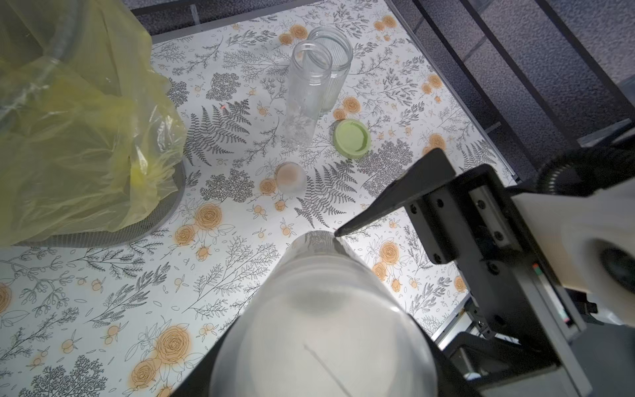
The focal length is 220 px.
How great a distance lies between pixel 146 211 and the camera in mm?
200

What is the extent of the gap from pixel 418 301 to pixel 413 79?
488 millimetres

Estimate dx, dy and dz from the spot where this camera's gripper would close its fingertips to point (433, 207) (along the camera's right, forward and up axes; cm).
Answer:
(8.4, 7.2, 4.3)

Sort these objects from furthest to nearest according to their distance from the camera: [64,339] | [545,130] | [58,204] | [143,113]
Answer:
1. [545,130]
2. [64,339]
3. [143,113]
4. [58,204]

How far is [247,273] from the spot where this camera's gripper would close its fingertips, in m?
0.29

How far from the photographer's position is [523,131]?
0.57m

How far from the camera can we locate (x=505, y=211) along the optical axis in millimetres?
135

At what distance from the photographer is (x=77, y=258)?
310mm

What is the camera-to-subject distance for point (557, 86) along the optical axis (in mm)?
481

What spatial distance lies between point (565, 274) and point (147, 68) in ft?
1.01

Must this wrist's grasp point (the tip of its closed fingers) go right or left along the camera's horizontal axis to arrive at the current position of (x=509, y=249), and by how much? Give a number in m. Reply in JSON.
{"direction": "right", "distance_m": 0.114}

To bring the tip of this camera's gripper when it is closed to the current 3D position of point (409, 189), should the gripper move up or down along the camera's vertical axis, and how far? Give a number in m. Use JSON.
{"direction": "up", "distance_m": 0.055}

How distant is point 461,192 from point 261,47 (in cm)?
49.6

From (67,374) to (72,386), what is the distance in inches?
0.59

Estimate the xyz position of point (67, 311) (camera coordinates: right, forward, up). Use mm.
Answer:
(-334, 293, -141)

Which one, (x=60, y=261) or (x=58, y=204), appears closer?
(x=58, y=204)

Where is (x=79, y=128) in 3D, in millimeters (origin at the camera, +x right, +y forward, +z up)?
(-139, 128, 37)

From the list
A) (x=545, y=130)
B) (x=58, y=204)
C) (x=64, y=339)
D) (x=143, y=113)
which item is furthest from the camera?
(x=545, y=130)

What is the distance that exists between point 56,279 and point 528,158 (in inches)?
38.04

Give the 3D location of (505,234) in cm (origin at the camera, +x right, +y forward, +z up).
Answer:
(11.2, 13.5, -2.1)

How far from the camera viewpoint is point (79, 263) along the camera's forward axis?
0.31 meters

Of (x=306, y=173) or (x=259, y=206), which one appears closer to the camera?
(x=259, y=206)

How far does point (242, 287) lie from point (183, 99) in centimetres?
33.0

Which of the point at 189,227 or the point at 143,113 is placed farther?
the point at 189,227

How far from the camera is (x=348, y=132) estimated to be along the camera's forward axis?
1.527 feet

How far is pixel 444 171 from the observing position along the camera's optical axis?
0.13 metres

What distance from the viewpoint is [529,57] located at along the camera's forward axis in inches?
19.60
